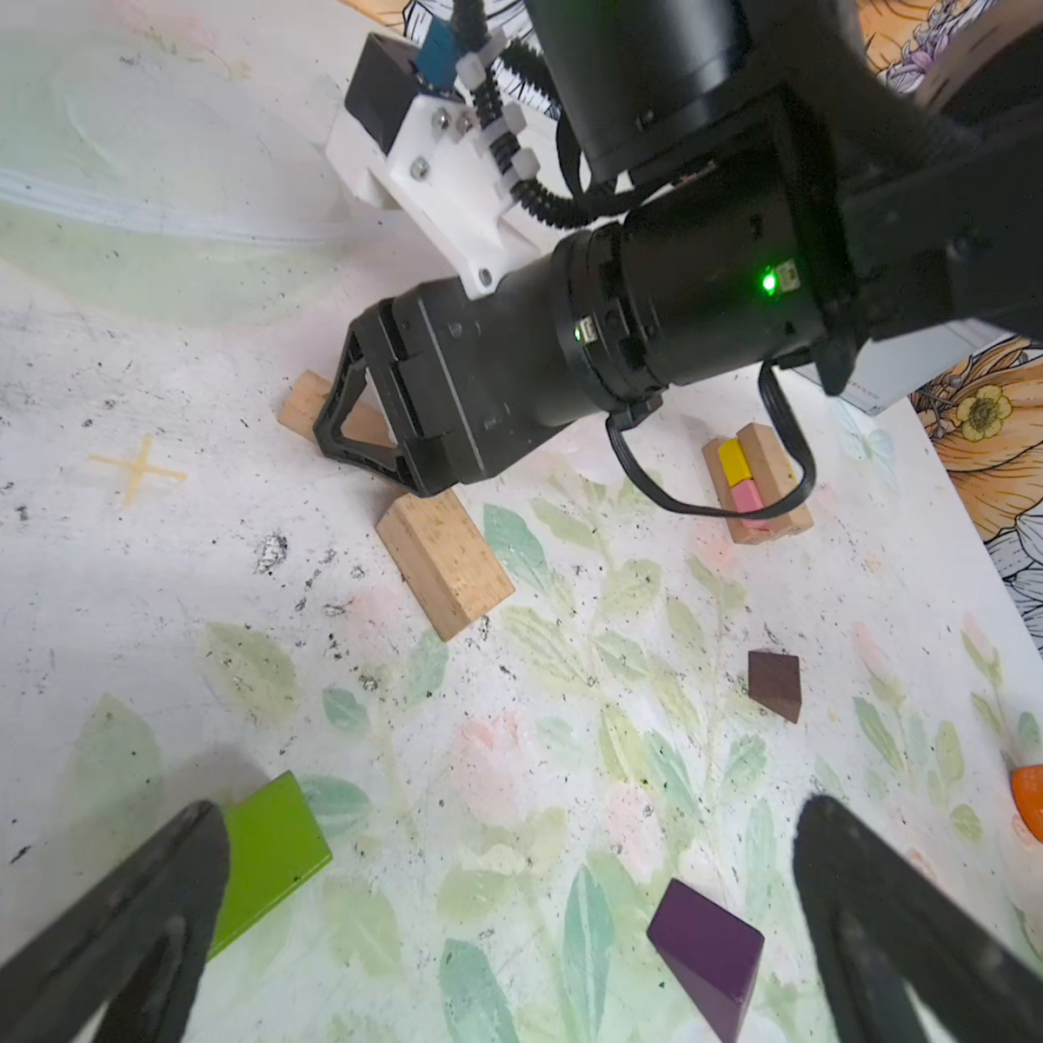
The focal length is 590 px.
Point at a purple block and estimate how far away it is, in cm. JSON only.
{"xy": [707, 943], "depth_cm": 24.9}
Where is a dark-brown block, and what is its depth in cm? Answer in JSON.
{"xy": [776, 671], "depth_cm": 35.7}
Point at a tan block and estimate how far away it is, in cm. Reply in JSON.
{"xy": [458, 581], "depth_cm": 25.1}
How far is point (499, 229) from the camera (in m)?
0.223
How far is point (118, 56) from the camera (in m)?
0.328
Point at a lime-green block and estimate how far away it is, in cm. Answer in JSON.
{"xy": [278, 849], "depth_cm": 17.8}
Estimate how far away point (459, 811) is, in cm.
23.9
